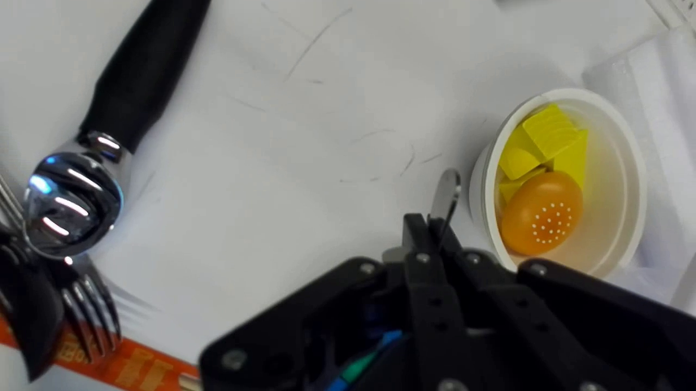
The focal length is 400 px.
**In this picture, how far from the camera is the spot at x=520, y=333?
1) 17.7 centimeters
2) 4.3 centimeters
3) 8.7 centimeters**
3)

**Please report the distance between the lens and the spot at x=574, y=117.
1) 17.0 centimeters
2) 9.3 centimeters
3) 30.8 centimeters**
3)

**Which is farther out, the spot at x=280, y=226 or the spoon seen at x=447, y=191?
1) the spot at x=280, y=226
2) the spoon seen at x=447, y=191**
1)

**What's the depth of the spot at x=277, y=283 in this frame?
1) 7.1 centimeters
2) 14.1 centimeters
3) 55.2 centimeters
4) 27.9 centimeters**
4)

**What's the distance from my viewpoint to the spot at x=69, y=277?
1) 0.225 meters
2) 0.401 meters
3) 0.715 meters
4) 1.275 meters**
1)

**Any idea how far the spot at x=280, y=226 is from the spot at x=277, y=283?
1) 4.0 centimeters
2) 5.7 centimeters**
1)

